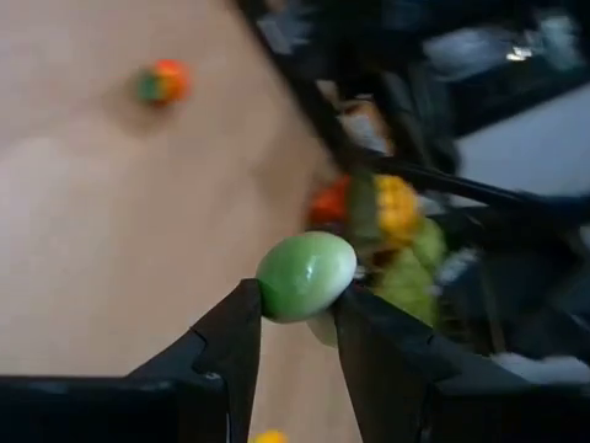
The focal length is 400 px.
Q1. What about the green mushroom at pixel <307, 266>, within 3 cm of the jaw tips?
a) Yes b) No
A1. a

